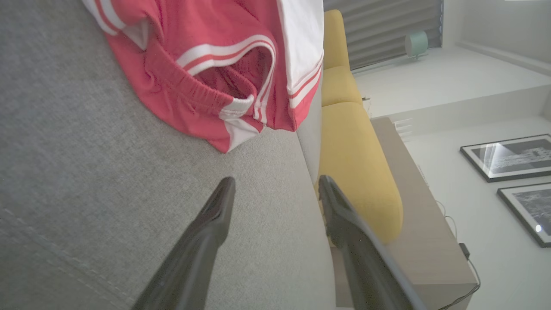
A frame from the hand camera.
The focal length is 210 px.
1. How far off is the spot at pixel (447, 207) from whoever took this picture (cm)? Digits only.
130.1
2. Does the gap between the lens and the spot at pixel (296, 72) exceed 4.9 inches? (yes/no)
Yes.
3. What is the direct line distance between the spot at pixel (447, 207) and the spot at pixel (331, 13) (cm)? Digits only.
237.0
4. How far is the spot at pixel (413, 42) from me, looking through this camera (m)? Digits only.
2.728
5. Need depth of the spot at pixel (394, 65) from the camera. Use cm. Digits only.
301.7
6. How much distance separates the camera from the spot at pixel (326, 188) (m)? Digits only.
0.096
